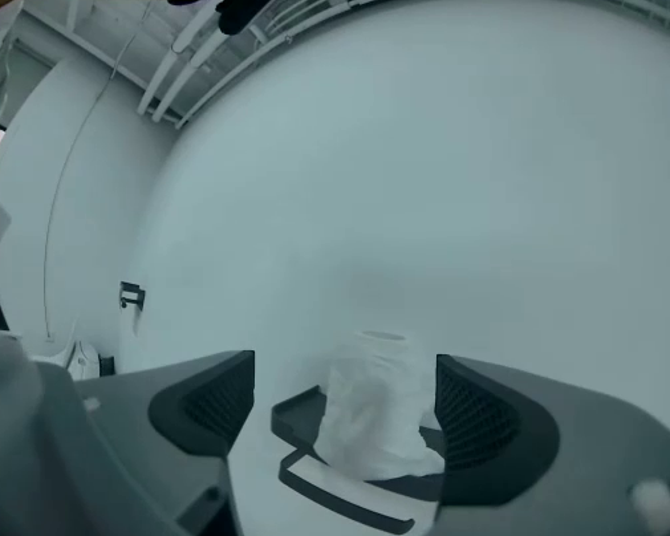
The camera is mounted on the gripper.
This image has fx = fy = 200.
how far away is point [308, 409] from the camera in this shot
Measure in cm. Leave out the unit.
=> 19.2
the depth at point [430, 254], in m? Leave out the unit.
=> 0.213
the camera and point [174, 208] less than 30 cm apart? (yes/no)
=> No.
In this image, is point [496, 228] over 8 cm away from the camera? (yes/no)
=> Yes.
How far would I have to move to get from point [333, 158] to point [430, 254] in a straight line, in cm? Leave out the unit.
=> 23.9
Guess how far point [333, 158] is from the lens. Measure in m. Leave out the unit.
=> 0.327
